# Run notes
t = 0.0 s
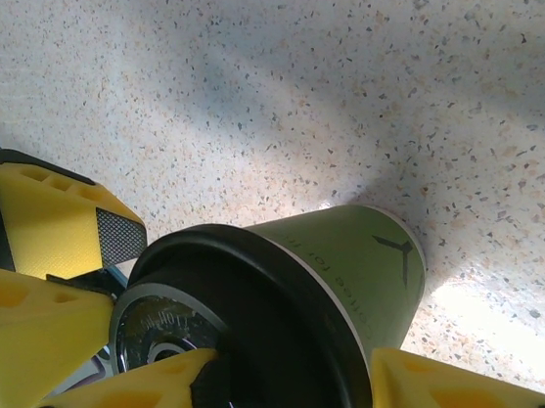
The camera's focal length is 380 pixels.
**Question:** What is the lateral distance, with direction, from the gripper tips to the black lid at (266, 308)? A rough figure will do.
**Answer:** 6 millimeters to the left

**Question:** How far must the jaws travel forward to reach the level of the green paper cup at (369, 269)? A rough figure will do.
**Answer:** 34 millimeters

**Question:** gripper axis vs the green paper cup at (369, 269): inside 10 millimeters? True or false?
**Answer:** False

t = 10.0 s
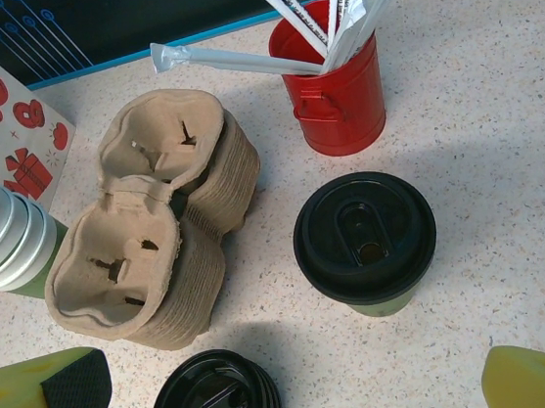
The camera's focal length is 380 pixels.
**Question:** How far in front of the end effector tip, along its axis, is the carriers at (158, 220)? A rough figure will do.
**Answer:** 194 millimeters

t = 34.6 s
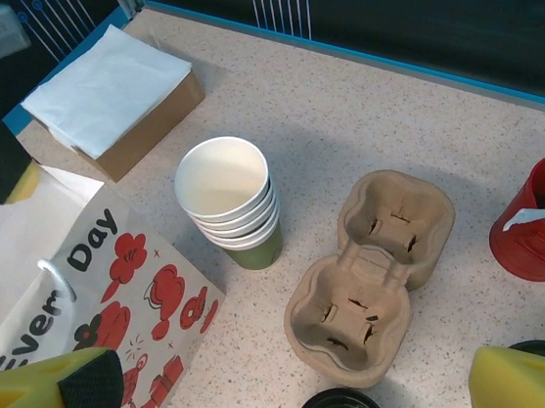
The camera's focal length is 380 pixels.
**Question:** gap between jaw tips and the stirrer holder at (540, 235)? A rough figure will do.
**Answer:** 354 millimeters

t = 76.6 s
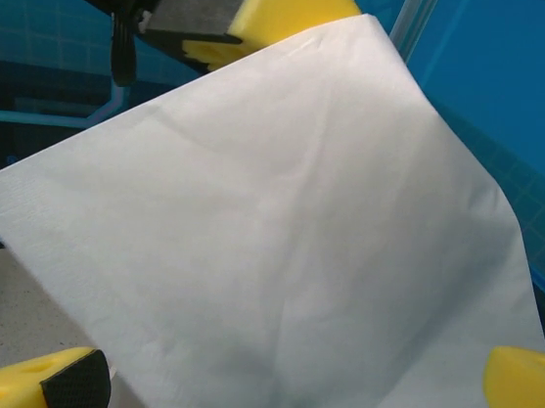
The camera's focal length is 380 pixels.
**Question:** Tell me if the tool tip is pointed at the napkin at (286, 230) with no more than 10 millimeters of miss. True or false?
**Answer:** False

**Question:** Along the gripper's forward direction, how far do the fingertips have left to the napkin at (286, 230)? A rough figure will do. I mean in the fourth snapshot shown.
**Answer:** 33 millimeters

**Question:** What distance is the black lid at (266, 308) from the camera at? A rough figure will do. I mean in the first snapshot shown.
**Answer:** 89 millimeters

